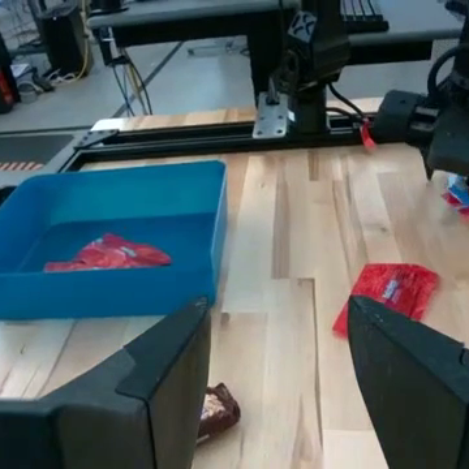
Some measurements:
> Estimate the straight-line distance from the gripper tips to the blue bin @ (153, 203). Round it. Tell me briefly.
approx 44 cm
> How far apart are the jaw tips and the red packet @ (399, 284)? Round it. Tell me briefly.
31 cm away.
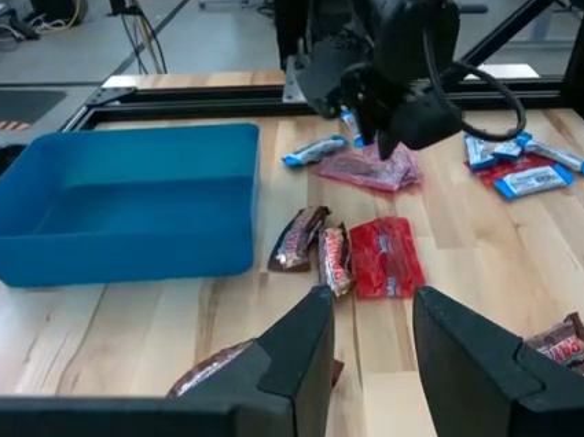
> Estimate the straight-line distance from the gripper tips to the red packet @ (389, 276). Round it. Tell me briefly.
approx 30 cm
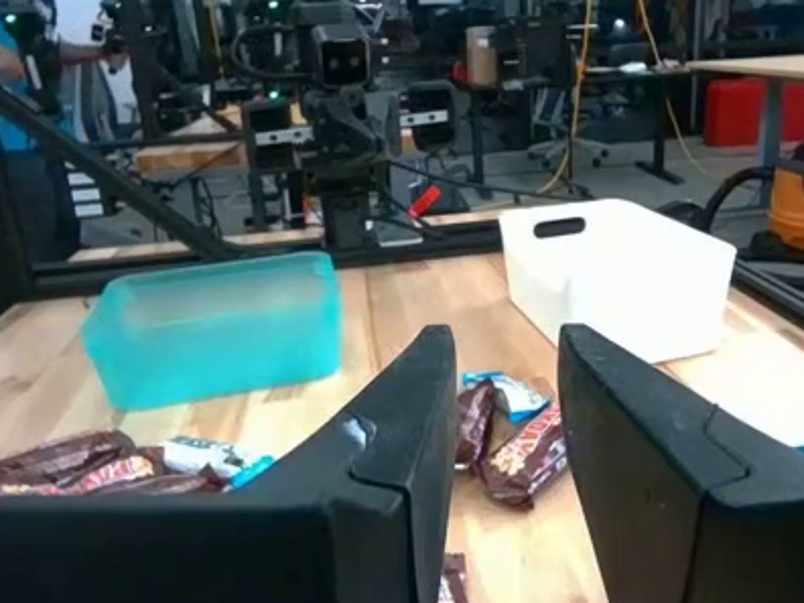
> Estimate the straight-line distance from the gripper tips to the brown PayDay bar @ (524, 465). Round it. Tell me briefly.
approx 28 cm
